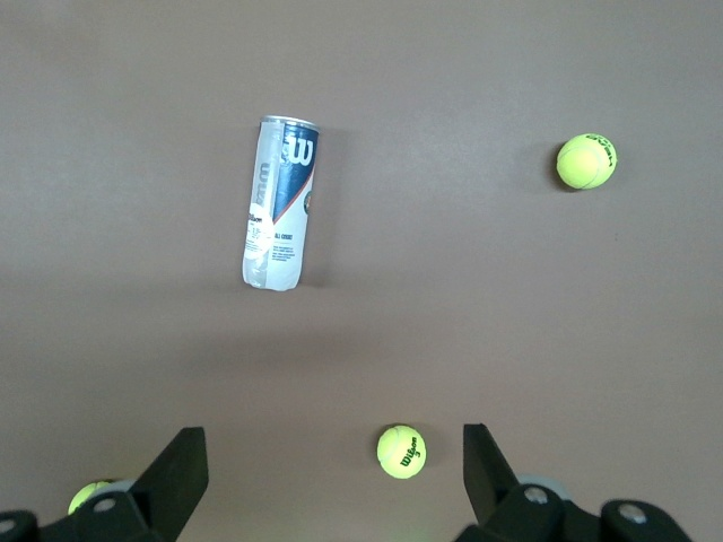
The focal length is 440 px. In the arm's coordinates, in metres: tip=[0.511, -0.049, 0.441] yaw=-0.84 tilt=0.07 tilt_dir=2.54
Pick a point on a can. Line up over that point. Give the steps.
Can: pixel (279, 206)
Going straight down, the gripper lands at: (375, 273)
Offset right in the picture ≈ -0.113 m
Offset up in the picture ≈ 0.092 m
Picture right, in the arm's axes = (cos(yaw), sin(yaw)) = (cos(-0.84), sin(-0.84)) = (0.667, -0.745)
Picture up, in the arm's axes = (-sin(yaw), cos(yaw)) = (0.745, 0.667)
Move = offset right × picture right + offset up × picture up = -0.113 × (0.667, -0.745) + 0.092 × (0.745, 0.667) = (-0.007, 0.146) m
Goal = tip + move = (0.511, -0.049) + (-0.007, 0.146) = (0.504, 0.097) m
Length of the move = √((-0.007)² + 0.146²) = 0.146 m
Lined up before the move (within 0.02 m)? 0.146 ≥ 0.02, so no
